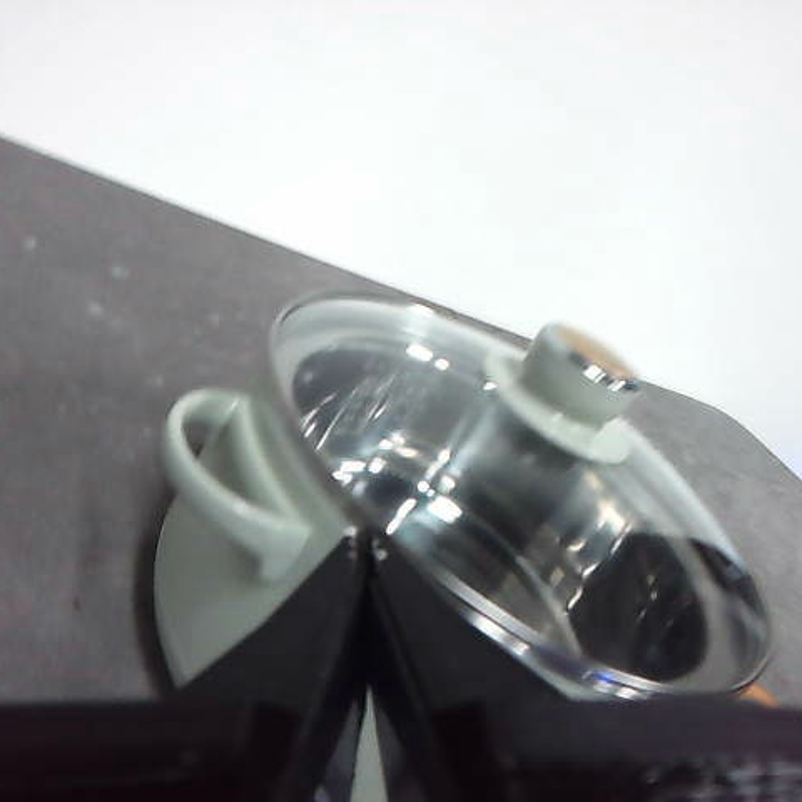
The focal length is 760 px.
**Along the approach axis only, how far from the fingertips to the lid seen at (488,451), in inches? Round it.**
Approx. 11 inches.

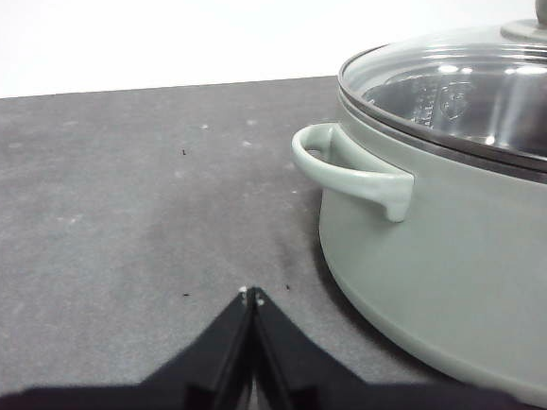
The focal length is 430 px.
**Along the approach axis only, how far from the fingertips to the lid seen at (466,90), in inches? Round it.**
Approx. 9 inches.

